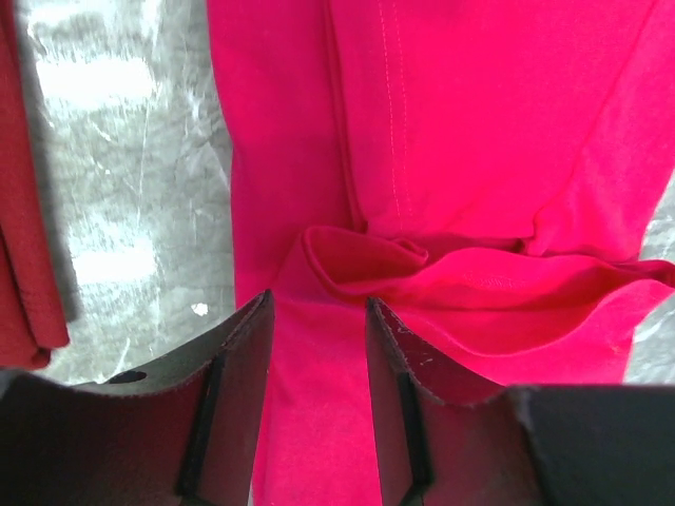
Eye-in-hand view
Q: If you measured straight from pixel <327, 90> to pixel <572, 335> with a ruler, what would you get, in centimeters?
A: 21.1 centimeters
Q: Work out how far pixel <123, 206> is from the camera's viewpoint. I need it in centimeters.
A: 16.2 centimeters
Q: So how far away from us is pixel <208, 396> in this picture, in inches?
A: 3.0 inches
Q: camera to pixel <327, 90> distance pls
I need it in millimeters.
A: 161 millimeters
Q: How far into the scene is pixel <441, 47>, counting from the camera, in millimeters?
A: 164 millimeters
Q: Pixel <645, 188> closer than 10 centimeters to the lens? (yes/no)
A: No
